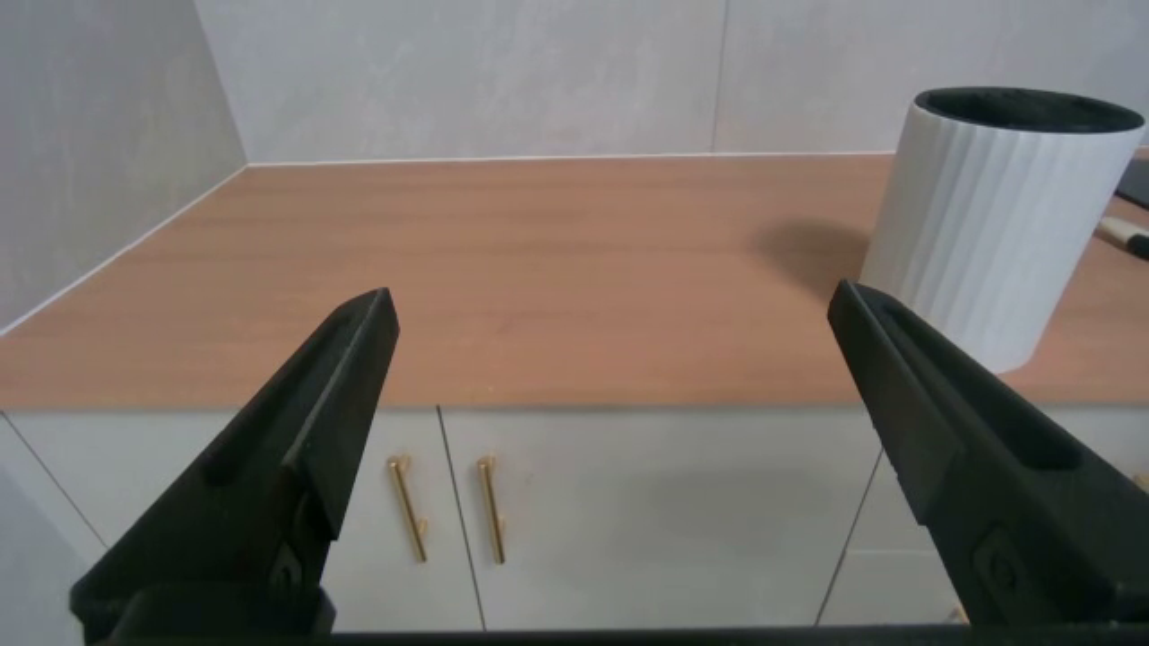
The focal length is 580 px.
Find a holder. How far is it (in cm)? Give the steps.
Location: (1006, 216)
Opposite edges: (897, 156), (1084, 251)
Size in the image = sqrt((1084 - 897)**2 + (251 - 156)**2) = 210 px
Physical size ~ 14.8 cm
Depth = focal length * physical size / size in the image = 580 * 14.8 / 210 = 40.9 cm
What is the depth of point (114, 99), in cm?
68.6
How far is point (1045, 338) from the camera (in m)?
0.510
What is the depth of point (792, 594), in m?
0.680
